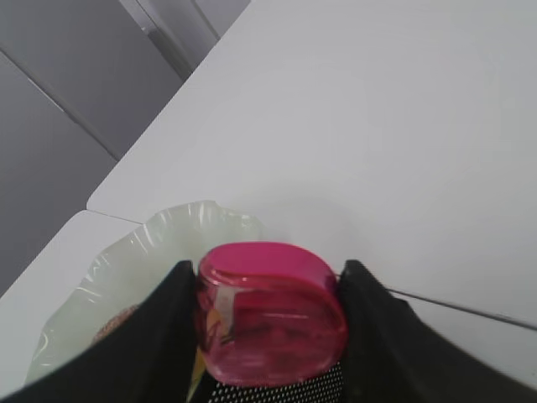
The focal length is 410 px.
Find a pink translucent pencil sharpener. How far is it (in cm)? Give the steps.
Location: (271, 325)
Opposite edges: (272, 243), (272, 385)
Apparent size = 385 - 243 = 142 px
Actual size ≈ 3.9 cm
Distance = focal length * actual size / apparent size = 410 * 3.9 / 142 = 11.3 cm
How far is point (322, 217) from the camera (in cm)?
34.7
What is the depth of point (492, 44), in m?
0.380
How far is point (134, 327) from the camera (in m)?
0.083
